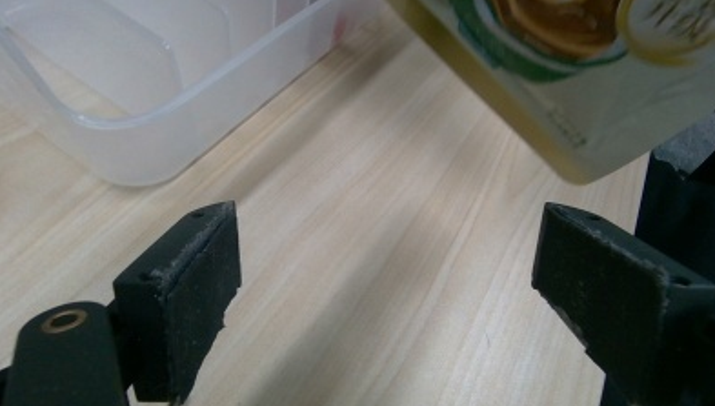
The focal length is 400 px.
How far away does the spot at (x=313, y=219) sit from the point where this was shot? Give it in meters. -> approx. 0.181 meters
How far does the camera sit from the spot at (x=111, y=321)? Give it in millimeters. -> approx. 63 millimeters
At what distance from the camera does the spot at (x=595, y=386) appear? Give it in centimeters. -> approx. 17.0 centimeters
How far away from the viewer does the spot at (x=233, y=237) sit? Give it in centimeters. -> approx. 9.2 centimeters
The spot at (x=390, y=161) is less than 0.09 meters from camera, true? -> no
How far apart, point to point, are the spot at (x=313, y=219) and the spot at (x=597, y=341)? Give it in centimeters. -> approx. 12.7 centimeters
